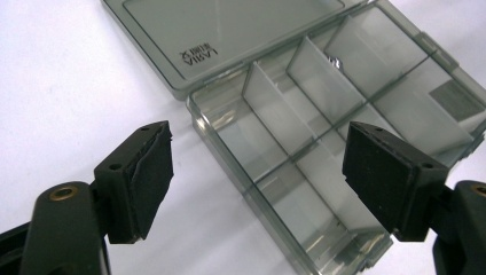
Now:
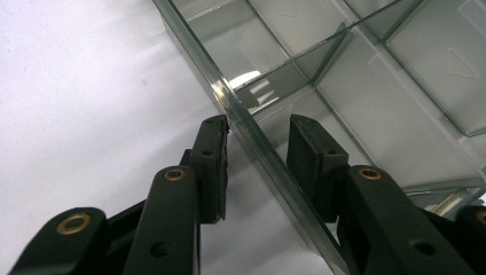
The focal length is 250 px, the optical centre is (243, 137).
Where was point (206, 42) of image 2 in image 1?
[220, 132]
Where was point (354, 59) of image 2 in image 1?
[319, 154]
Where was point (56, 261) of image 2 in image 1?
on the gripper
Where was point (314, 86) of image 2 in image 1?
[294, 162]
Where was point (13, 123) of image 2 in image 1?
hidden
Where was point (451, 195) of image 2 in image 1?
[375, 235]
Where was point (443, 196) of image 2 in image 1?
[372, 236]
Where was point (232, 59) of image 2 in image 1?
[238, 143]
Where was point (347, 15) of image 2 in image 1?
[312, 109]
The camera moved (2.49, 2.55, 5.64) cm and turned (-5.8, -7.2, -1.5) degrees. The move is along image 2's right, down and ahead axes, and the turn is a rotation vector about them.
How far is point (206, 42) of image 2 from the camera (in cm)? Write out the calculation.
Match in image 1: (220, 132)
Lens distortion: small
With the camera's turn undone = (220, 132) rotated by (5.8, 7.2, 1.5) degrees = (252, 106)
Parallax in y = 106 − 42 = 64 px
Pixels from centre = 106 − 137 = -31 px
Depth = (focal length × move down − pixels from centre × move ahead) ÷ parallax = (250 × 2.55 − (-31) × 5.64) ÷ 64 = (637.5 − (-174.84)) ÷ 64 = 812.34 ÷ 64 = 12.7 cm
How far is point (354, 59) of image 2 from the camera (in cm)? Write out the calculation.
Match in image 1: (319, 154)
Lens distortion: small
With the camera's turn undone = (319, 154) rotated by (5.8, 7.2, 1.5) degrees = (355, 131)
Parallax in y = 131 − 59 = 72 px
Pixels from centre = 131 − 137 = -6 px
Depth = (focal length × move down − pixels from centre × move ahead) ÷ parallax = (250 × 2.55 − (-6) × 5.64) ÷ 72 = (637.5 − (-33.84)) ÷ 72 = 671.34 ÷ 72 = 9.3 cm
